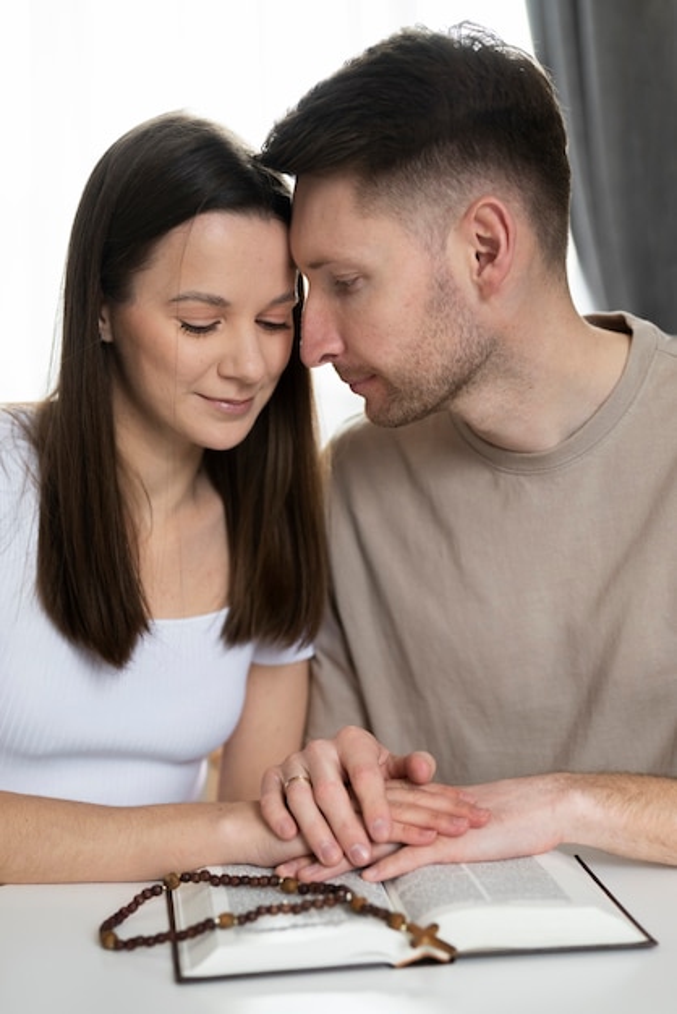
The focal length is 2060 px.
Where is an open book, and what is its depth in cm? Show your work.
Pixel: (425, 901)
Edge pixels: (177, 945), (619, 906)
Size in the image = √((619 - 177)² + (945 - 906)²) = 444 px
Actual size ≈ 27.0 cm
Depth = focal length · actual size / size in the image = 2060 · 27.0 / 444 = 125.3 cm
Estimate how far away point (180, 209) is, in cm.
154.9
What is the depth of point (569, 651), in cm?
167.7
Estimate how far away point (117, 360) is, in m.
1.642
